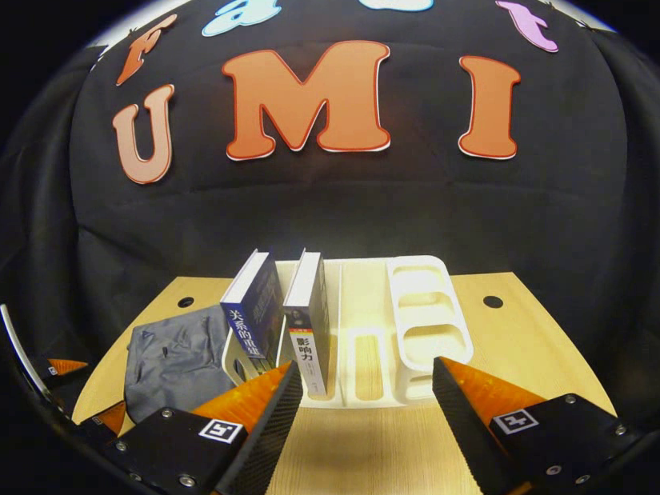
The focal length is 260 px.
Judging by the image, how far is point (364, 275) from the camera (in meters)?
0.47

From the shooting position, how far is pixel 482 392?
3.39 inches

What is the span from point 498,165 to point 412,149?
213 millimetres

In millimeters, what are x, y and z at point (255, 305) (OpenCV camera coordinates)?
(-101, 87, 328)

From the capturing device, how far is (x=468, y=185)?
514 mm

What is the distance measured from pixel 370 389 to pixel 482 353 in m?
0.25

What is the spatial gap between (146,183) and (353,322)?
2.231 feet

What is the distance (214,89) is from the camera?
0.42m

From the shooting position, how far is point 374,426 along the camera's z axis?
0.33 meters

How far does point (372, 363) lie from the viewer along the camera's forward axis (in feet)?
1.47

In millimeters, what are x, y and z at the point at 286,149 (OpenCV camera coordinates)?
(-97, -236, 505)

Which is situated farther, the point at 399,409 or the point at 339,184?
the point at 339,184

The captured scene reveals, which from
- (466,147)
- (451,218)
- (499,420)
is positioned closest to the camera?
(499,420)

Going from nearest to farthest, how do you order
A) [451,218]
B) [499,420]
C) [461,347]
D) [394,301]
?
[499,420], [461,347], [394,301], [451,218]

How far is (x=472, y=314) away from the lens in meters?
0.54

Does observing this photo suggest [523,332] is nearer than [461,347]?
No

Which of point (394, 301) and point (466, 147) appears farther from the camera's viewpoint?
point (466, 147)

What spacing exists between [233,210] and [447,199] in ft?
1.71

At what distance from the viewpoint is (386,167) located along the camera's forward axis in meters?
0.51

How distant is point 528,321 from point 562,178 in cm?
43.9

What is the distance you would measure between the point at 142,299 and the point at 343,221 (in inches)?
33.30

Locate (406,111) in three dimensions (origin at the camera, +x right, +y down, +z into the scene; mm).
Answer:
(142, -309, 429)

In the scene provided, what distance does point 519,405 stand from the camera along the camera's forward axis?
0.215 feet
